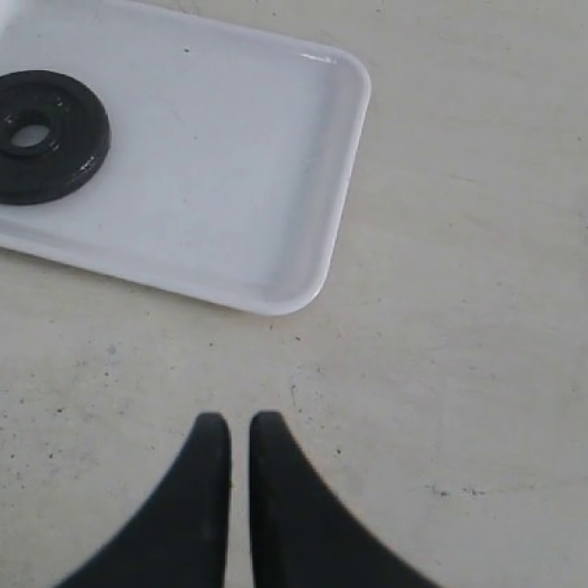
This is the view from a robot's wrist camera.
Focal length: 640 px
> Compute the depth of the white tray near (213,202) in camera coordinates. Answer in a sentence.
Along the camera's viewing axis, the white tray is 14.6 inches out.
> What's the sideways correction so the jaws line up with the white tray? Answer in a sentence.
To line the gripper up with the white tray, it needs to move 0.6 inches left.
